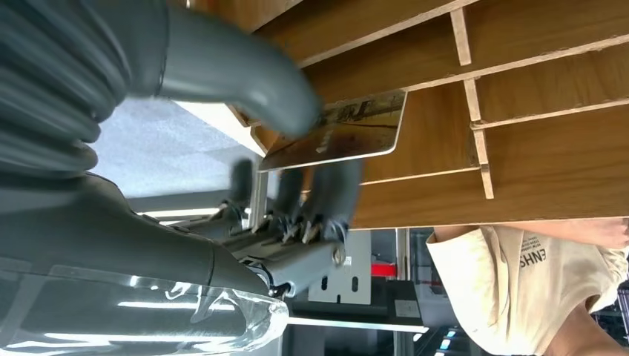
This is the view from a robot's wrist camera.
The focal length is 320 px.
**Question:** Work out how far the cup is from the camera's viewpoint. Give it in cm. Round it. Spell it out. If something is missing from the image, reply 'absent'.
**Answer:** absent

